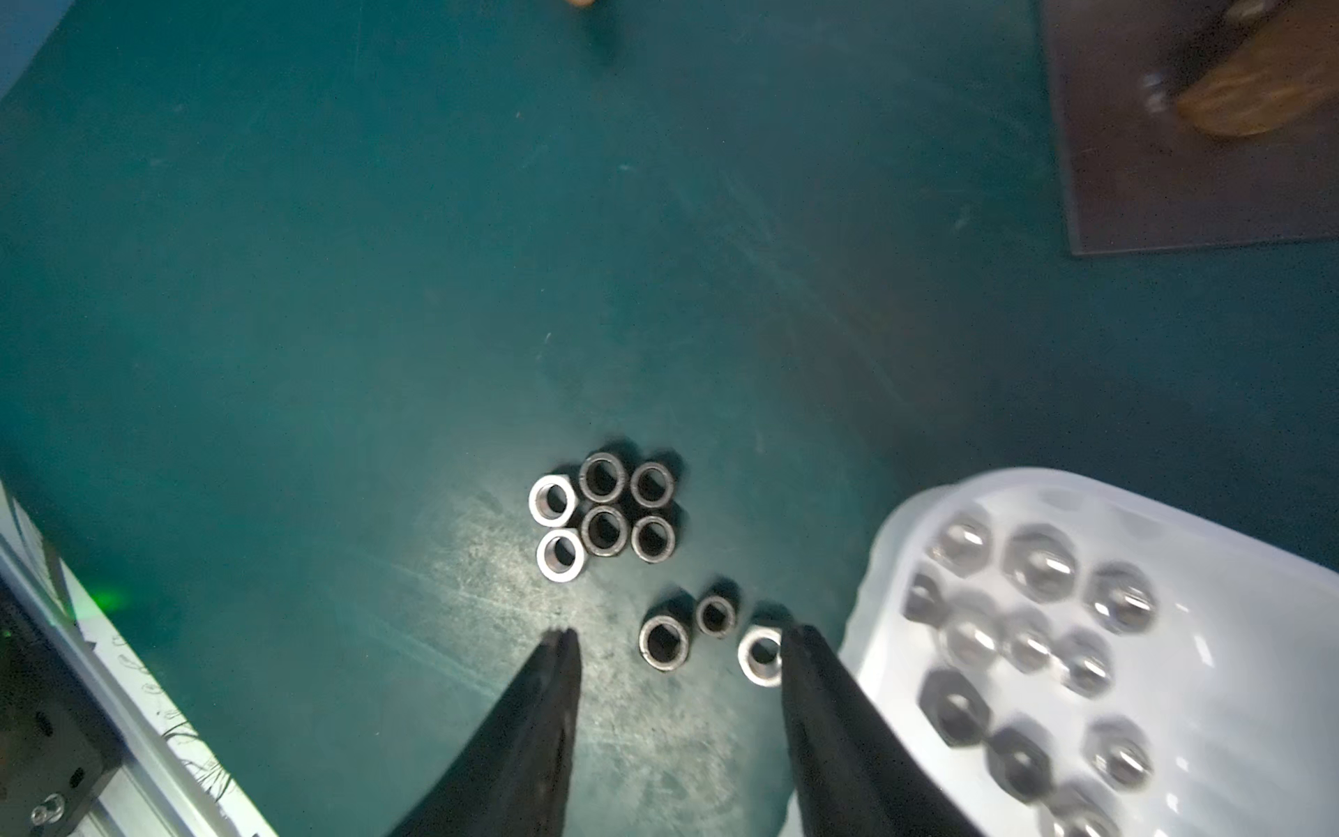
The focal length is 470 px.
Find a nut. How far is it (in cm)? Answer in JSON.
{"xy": [950, 702], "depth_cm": 20.9}
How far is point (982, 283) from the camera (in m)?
0.230
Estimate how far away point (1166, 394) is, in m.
0.216
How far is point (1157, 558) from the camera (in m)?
0.194
